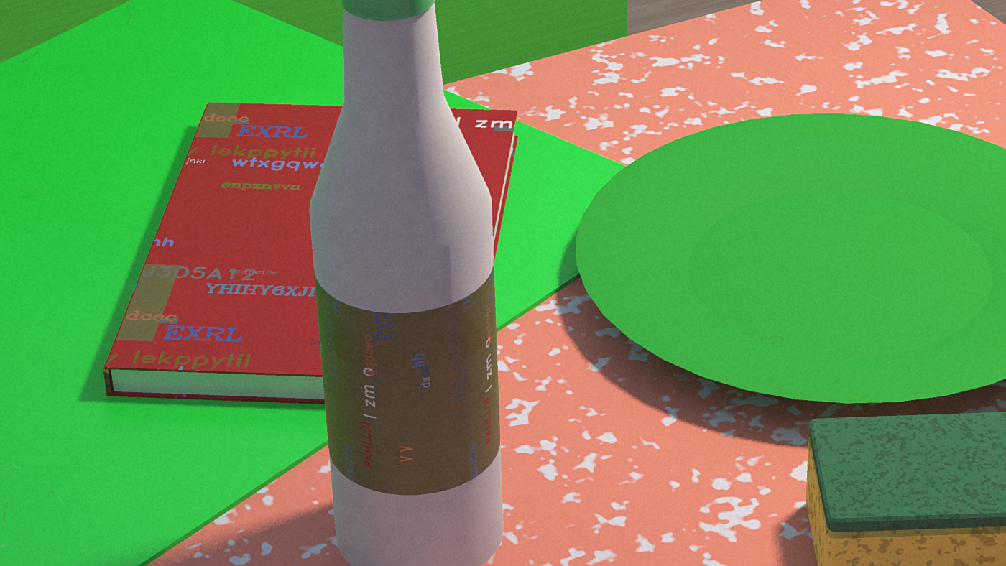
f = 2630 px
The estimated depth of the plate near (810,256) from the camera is 107.1 cm.
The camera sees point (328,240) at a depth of 84.9 cm.
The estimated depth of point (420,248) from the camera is 84.0 cm.
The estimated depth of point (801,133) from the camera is 113.4 cm.
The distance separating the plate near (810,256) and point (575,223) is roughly 10.1 cm.
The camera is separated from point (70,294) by 107.1 cm.
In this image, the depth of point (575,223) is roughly 110.5 cm.
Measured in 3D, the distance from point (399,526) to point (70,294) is 23.3 cm.
